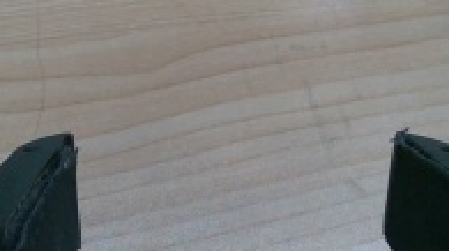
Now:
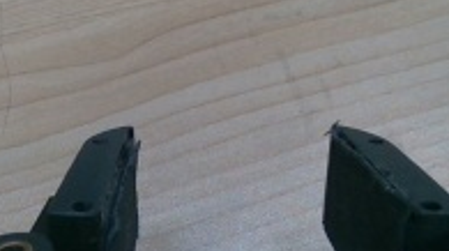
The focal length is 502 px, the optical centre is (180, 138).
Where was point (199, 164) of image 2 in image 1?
[224, 179]
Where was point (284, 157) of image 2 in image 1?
[304, 179]
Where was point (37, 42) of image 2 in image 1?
[73, 49]
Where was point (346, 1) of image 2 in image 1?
[367, 39]
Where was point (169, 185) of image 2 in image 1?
[194, 196]
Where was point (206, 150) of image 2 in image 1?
[231, 166]
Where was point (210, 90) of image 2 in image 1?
[237, 110]
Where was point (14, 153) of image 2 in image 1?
hidden
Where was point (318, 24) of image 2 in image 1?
[341, 58]
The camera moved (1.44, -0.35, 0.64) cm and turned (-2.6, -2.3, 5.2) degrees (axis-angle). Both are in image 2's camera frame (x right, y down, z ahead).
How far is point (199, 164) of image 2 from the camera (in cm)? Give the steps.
Same point in image 1: (224, 179)
Lens distortion: small
Without the rotation = (224, 179) rotated by (2.6, 2.3, -5.2) degrees = (247, 151)
Parallax in x = 247 - 199 = 48 px
Pixels from centre = 247 - 180 = 67 px
Depth = (focal length * move right - pixels from centre * move ahead) / parallax = (502 * 1.44 - 67 * 0.64) / 48 = (722.88 - 42.88) / 48 = 680 / 48 = 14.2 cm
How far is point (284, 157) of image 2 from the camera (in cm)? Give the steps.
Same point in image 1: (304, 179)
Lens distortion: small
Without the rotation = (304, 179) rotated by (2.6, 2.3, -5.2) degrees = (328, 144)
Parallax in x = 328 - 284 = 44 px
Pixels from centre = 328 - 180 = 148 px
Depth = (focal length * move right - pixels from centre * move ahead) / parallax = (502 * 1.44 - 148 * 0.64) / 44 = (722.88 - 94.72) / 44 = 628.16 / 44 = 14.3 cm
